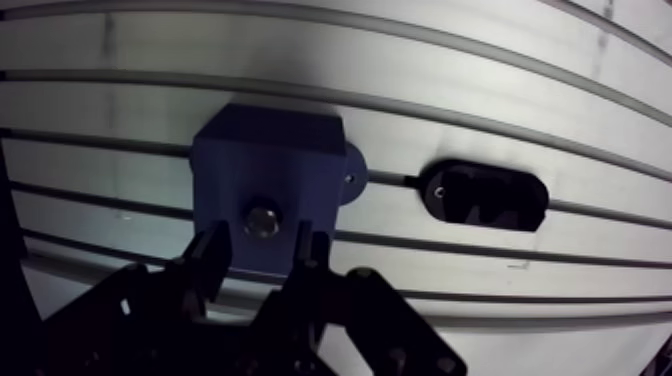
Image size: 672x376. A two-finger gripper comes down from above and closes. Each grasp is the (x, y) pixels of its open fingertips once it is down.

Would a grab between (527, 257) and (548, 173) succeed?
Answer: No

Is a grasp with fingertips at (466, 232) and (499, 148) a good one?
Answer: Yes

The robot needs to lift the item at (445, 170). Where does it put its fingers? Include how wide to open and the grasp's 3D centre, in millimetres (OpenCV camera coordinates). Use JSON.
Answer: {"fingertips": [[481, 239], [491, 144]], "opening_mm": 76, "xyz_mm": [110, -3, 257]}

